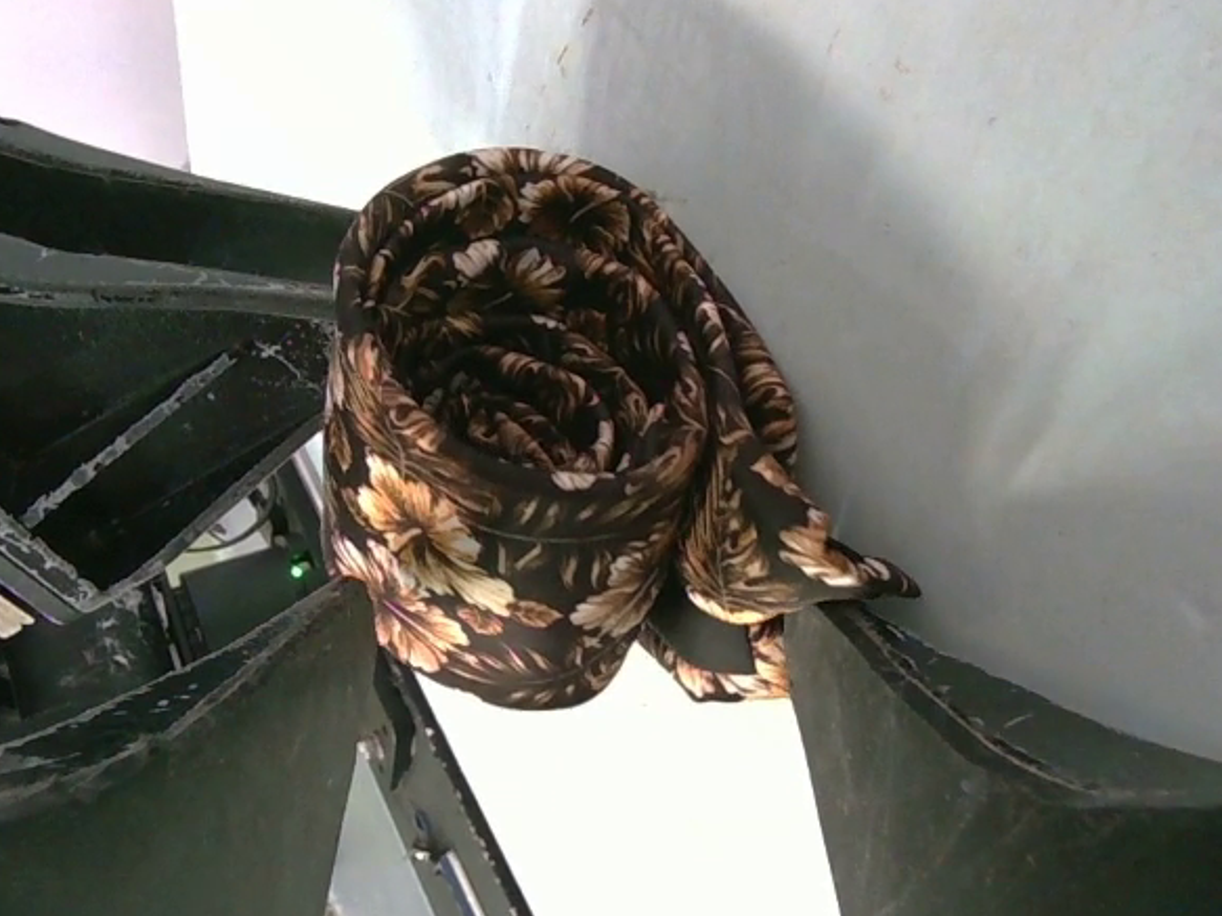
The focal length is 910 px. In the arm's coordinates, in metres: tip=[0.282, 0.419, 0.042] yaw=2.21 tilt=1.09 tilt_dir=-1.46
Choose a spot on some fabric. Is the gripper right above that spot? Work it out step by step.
Fabric: pixel (569, 502)
Spot straight below the gripper: (575, 589)
Offset right in the picture: about 0.016 m
Offset up in the picture: about 0.024 m
Picture right, in the arm's axes = (cos(yaw), sin(yaw)) = (cos(2.21), sin(2.21)) = (-0.597, 0.803)
Picture up, in the arm's axes = (-sin(yaw), cos(yaw)) = (-0.803, -0.597)
Move = offset right * picture right + offset up * picture up = 0.016 * (-0.597, 0.803) + 0.024 * (-0.803, -0.597) = (-0.029, -0.001) m
Target = tip + move = (0.282, 0.419) + (-0.029, -0.001) = (0.253, 0.418) m
Length of the move = sqrt((-0.029)^2 + (-0.001)^2) = 0.029 m
Lined up (within 0.02 m)? 0.029 >= 0.02, so no
